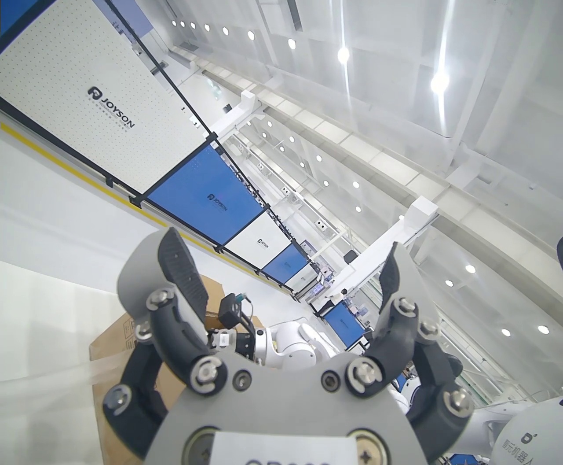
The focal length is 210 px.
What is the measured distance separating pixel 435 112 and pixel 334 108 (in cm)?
444.7

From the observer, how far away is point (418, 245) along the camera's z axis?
9043mm

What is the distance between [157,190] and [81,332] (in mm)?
2339

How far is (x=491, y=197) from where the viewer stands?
21.964 feet

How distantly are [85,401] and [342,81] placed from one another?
10937mm

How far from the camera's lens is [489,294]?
7.742 m

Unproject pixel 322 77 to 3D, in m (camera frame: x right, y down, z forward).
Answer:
(1.569, -6.947, 9.219)

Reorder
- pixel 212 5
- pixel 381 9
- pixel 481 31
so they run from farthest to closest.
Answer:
1. pixel 212 5
2. pixel 381 9
3. pixel 481 31

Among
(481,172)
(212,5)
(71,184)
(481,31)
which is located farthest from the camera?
(212,5)

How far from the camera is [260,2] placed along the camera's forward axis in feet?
26.980

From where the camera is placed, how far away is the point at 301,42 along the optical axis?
8.677m

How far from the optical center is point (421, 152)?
8.009m

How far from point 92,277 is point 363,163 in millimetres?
9464

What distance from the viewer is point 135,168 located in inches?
82.57

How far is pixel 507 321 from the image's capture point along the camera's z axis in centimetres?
769.7

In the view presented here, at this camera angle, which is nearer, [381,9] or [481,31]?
[481,31]

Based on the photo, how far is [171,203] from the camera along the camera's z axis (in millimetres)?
2580

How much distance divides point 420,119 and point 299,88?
6.223 metres

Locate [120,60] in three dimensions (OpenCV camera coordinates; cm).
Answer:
(-131.3, -134.3, 152.0)

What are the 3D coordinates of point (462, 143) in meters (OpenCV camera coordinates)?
(5.904, -2.972, 6.724)

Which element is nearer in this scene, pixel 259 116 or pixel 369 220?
pixel 369 220

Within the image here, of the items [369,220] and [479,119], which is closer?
[479,119]

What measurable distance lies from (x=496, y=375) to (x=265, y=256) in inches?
417.09
